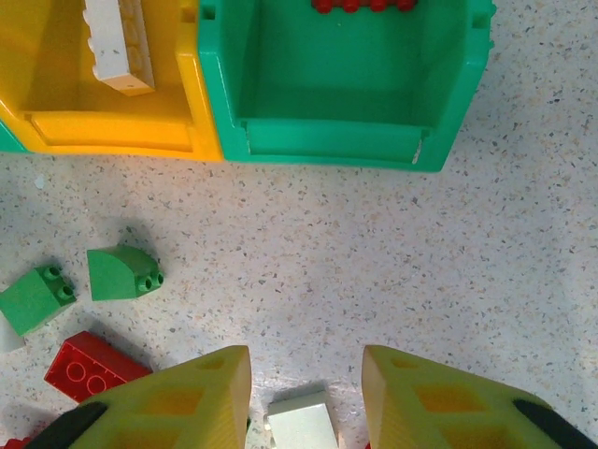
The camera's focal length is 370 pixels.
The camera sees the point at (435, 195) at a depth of twenty-three centimetres.
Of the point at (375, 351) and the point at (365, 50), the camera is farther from the point at (365, 50).
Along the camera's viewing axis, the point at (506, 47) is twenty-two centimetres out.
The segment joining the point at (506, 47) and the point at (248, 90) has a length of sixteen centimetres.
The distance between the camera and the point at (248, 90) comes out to twenty-one centimetres.
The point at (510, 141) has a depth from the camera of twenty-two centimetres.
